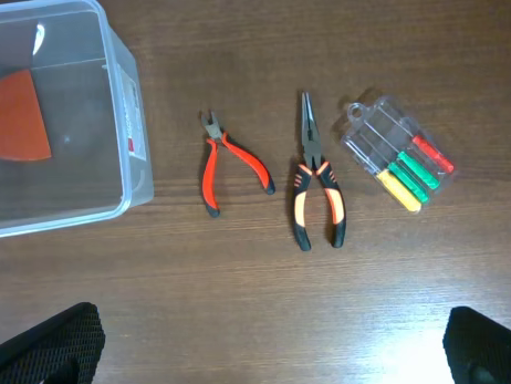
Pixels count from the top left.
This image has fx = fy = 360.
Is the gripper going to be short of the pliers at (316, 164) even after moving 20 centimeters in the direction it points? Yes.
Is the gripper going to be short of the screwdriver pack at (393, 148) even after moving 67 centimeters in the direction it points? No.
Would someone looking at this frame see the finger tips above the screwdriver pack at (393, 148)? No.
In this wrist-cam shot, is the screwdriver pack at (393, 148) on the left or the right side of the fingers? Right.
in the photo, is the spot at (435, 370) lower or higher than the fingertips Lower.
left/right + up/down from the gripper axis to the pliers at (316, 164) 4.4 centimeters to the right; 6.2 centimeters down.
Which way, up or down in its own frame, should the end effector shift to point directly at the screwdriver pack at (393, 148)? Down.
